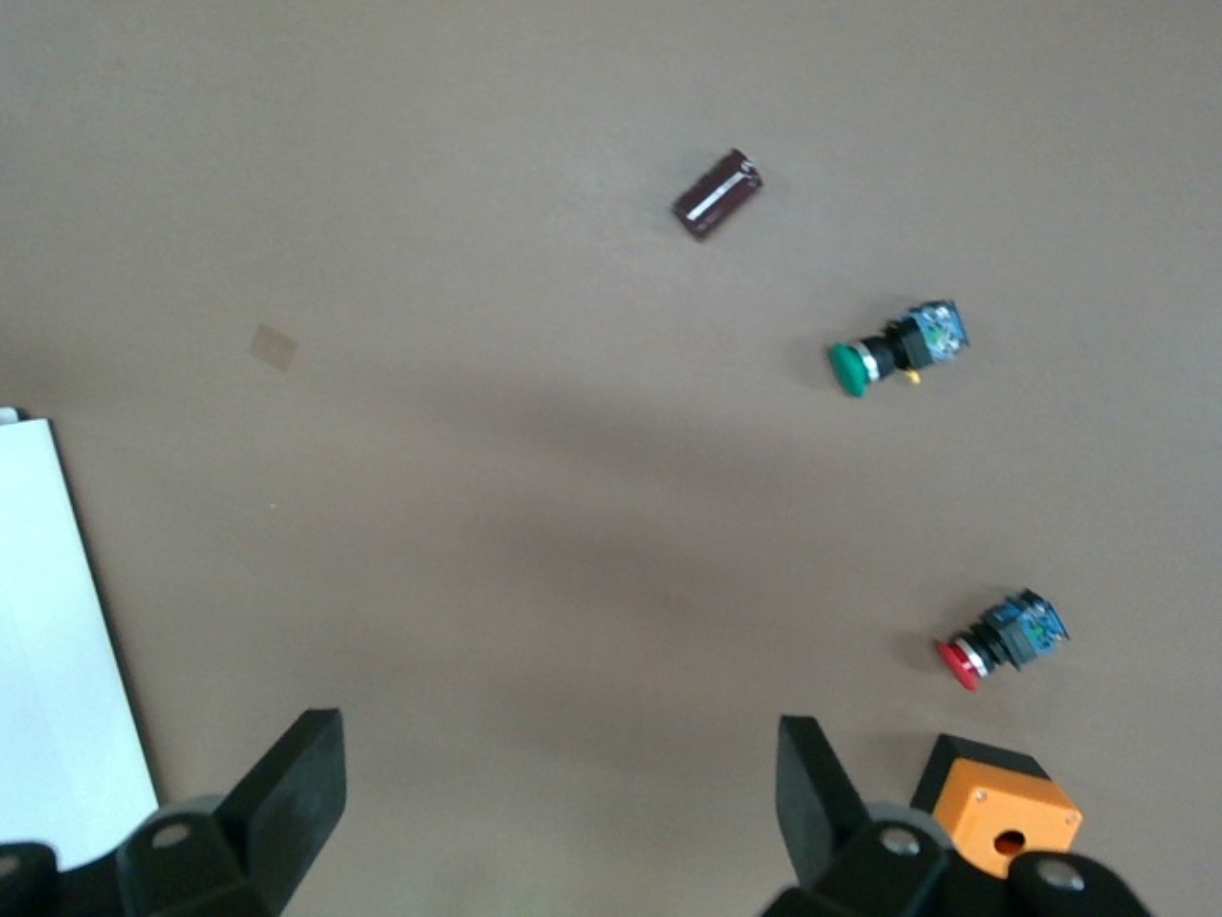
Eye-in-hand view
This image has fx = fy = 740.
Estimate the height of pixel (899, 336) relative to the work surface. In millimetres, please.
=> 24 millimetres.
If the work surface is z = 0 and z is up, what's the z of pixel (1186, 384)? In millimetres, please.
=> 0 millimetres.
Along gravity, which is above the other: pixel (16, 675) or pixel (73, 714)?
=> Pixel (16, 675).
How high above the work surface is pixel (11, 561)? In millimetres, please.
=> 67 millimetres.
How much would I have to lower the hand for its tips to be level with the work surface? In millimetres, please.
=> 361 millimetres.
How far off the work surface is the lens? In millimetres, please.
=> 507 millimetres.
